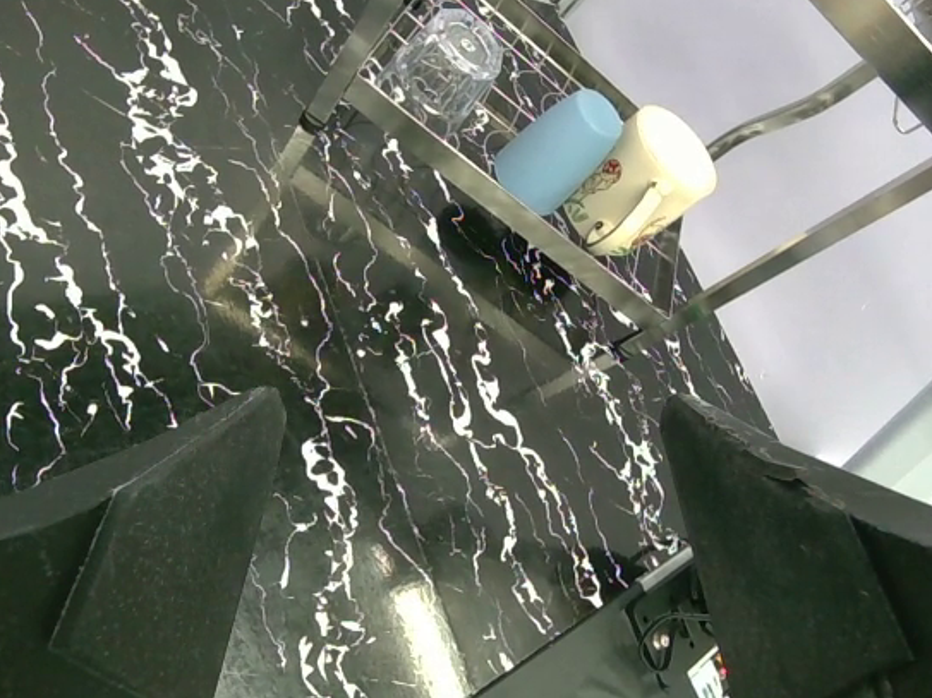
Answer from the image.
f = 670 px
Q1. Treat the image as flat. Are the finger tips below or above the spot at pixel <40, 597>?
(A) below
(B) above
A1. (B) above

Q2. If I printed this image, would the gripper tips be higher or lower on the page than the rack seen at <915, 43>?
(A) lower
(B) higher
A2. (A) lower

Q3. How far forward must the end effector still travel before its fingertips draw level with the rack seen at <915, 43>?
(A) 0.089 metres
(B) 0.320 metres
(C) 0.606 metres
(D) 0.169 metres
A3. (B) 0.320 metres

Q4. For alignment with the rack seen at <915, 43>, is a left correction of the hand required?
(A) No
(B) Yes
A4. (A) No

